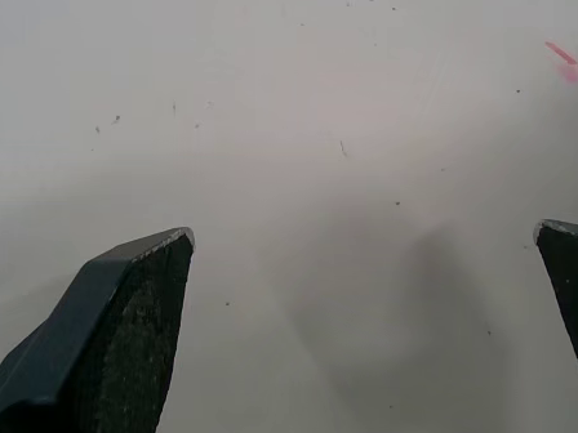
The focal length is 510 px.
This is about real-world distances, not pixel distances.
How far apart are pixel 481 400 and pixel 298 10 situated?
0.441 ft

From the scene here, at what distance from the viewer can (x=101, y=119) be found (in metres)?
0.15

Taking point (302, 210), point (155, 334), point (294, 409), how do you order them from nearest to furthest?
point (155, 334)
point (294, 409)
point (302, 210)

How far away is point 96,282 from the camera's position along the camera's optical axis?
0.07 m

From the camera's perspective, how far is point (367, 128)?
0.15 m

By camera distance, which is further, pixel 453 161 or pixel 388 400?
pixel 453 161

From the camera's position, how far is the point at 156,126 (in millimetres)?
146

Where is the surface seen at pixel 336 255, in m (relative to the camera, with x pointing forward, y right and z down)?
(0.124, 0.011, 0.009)

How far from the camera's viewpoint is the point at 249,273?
12.1cm

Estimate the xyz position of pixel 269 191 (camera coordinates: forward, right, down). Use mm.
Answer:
(134, -5, -7)

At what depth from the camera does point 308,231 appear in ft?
0.42

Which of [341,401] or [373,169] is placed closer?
[341,401]

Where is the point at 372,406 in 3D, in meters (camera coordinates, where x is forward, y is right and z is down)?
(0.107, 0.017, 0.039)

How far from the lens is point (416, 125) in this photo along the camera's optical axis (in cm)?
14.7

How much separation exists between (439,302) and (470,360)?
0.01 m

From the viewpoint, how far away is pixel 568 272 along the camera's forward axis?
8.9 cm

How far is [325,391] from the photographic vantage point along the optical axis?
0.354 ft

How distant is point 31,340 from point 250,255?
0.211 feet

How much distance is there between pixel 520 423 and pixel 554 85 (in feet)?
0.36

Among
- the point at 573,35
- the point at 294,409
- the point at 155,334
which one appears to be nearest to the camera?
the point at 155,334

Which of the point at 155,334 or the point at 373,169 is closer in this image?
the point at 155,334

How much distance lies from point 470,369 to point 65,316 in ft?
0.27

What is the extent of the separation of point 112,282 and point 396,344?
6.7 centimetres
